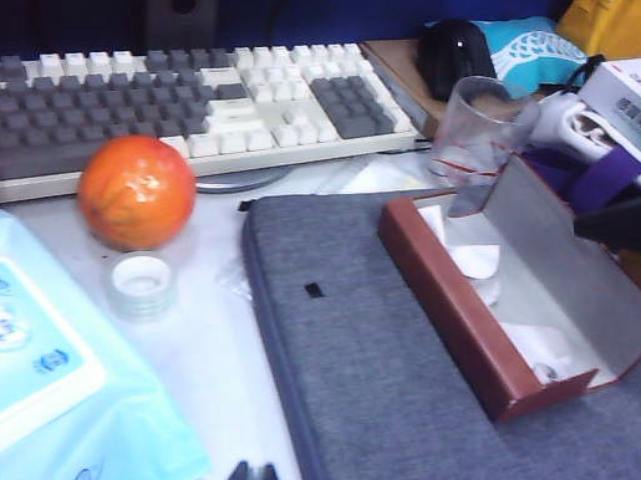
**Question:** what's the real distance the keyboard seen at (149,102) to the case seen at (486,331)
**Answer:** 31.8 cm

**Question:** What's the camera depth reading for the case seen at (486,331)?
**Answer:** 33.2 cm

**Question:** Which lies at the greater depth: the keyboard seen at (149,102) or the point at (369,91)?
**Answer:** the point at (369,91)

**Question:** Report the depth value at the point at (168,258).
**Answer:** 40.4 cm

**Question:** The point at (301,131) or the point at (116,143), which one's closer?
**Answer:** the point at (116,143)

